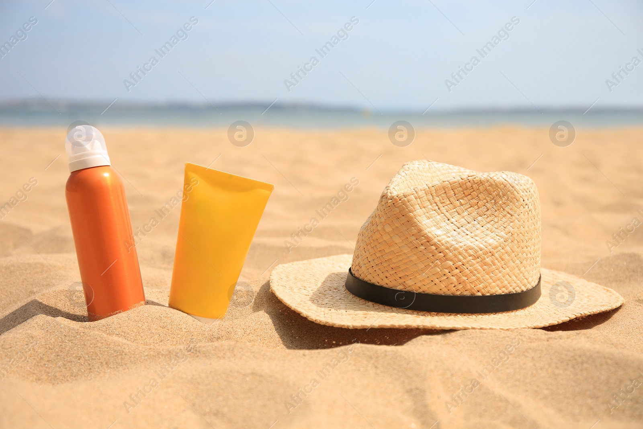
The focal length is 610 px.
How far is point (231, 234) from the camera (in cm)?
58.1
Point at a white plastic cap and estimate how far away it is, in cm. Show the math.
Pixel: (85, 147)
Endpoints: (74, 123), (95, 166)
Size in pixels = sqrt((95 - 74)^2 + (166 - 123)^2) = 48 px
True size: about 4.2 cm
Depth = focal length * true size / size in pixels = 610 * 4.2 / 48 = 53.4 cm
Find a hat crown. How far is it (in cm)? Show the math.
Pixel: (453, 232)
Endpoints: (357, 237), (540, 227)
Size in pixels = sqrt((540 - 357)^2 + (237 - 227)^2) = 183 px
True size: about 17.9 cm
Depth = focal length * true size / size in pixels = 610 * 17.9 / 183 = 59.7 cm
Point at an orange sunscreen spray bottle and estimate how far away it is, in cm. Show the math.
Pixel: (101, 227)
Endpoints: (82, 125), (117, 312)
Size in pixels = sqrt((117 - 82)^2 + (312 - 125)^2) = 190 px
True size: about 17.3 cm
Depth = focal length * true size / size in pixels = 610 * 17.3 / 190 = 55.5 cm
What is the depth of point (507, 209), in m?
0.607
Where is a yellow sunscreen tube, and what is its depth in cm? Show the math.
Pixel: (214, 239)
Endpoints: (195, 317), (230, 174)
Size in pixels = sqrt((230 - 195)^2 + (317 - 174)^2) = 147 px
True size: about 14.0 cm
Depth = focal length * true size / size in pixels = 610 * 14.0 / 147 = 58.1 cm
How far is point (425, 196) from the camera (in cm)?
60.4
